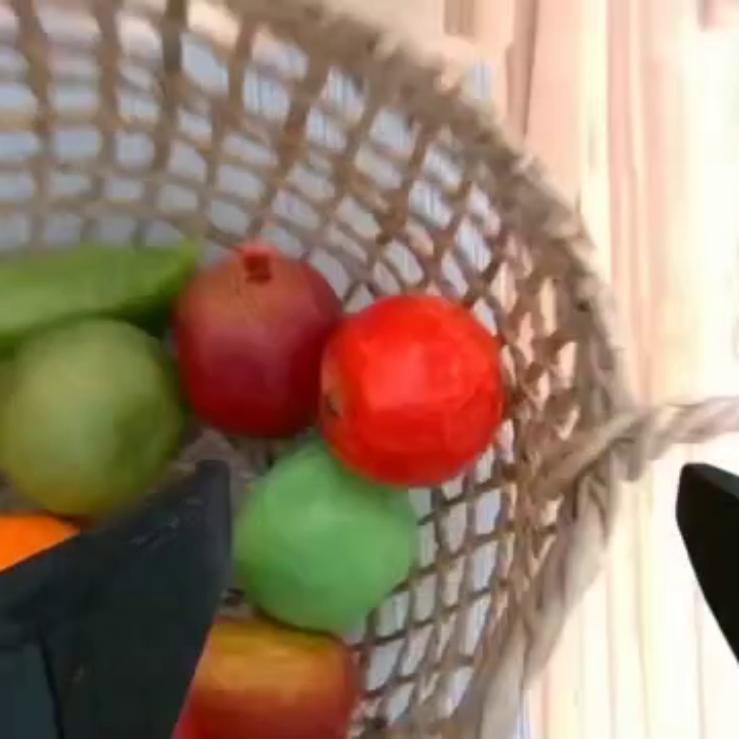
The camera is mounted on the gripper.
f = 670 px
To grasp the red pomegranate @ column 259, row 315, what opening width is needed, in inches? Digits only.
2.4
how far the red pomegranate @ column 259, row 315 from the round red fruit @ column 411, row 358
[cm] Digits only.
6.5
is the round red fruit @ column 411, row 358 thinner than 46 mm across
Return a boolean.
False
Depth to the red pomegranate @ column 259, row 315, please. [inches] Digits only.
10.3
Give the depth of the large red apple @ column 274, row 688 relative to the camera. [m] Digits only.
0.234
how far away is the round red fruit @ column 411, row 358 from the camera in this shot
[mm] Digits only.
244
